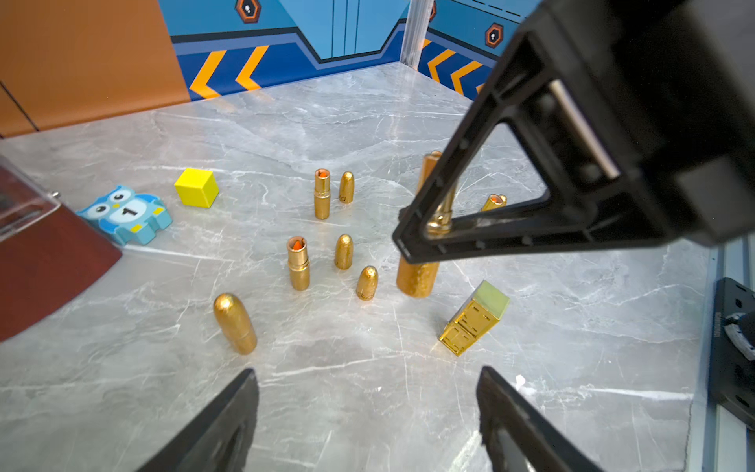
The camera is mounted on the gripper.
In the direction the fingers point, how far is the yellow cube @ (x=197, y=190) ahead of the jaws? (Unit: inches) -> Around 8.4 in
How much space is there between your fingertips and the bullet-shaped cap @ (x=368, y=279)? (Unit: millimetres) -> Around 148 mm
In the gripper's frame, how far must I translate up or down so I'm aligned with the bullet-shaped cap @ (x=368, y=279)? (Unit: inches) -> Down by 2.3 in
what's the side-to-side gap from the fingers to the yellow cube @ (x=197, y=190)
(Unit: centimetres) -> Left by 18.7 cm
